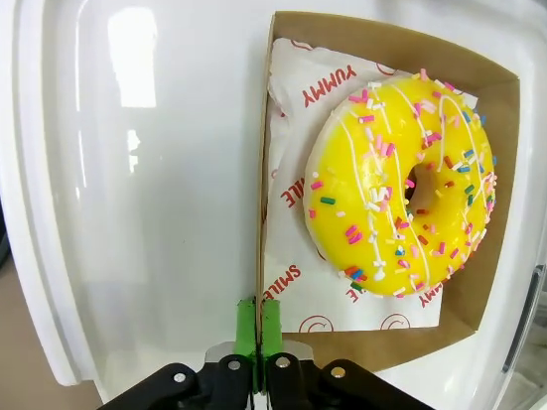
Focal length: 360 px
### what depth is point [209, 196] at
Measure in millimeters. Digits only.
139

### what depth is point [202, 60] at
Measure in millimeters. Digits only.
129

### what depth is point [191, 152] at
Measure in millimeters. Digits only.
134

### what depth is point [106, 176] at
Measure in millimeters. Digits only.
135

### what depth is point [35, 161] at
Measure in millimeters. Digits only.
115

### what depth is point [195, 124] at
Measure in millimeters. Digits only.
132

